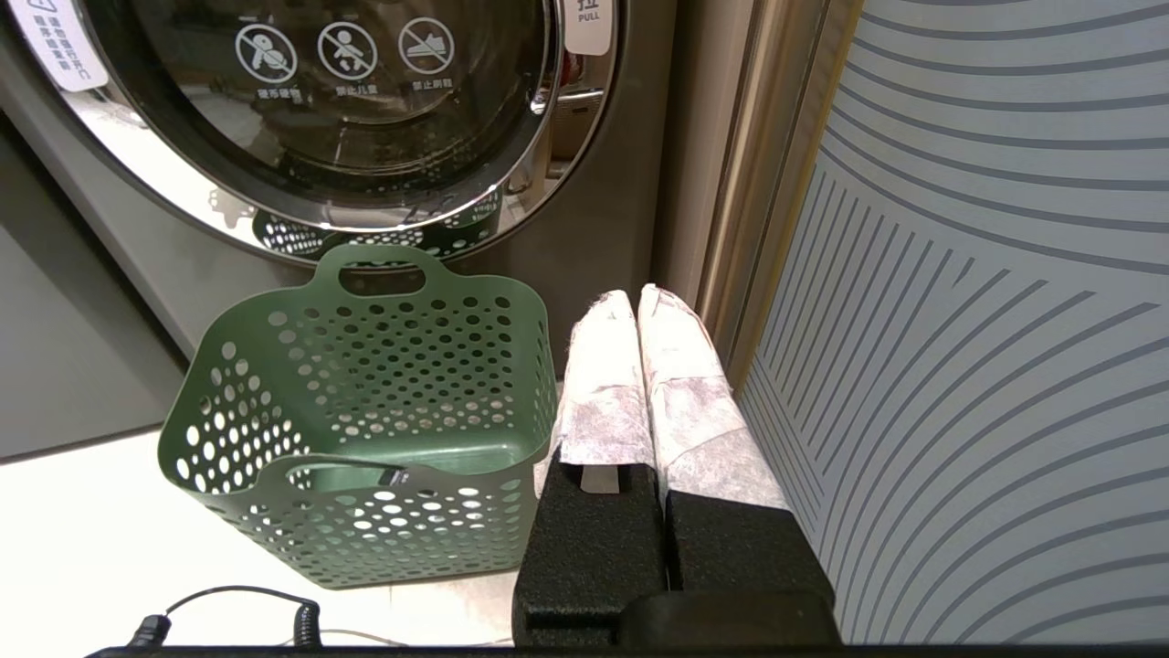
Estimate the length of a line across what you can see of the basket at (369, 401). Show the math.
Real size ≈ 40.9 cm
Edge pixels: (314, 582), (417, 249)
Size in the image = √((417 − 314)² + (582 − 249)²) = 349 px
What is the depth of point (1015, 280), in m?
0.22
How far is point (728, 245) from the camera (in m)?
0.42
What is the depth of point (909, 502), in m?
0.30
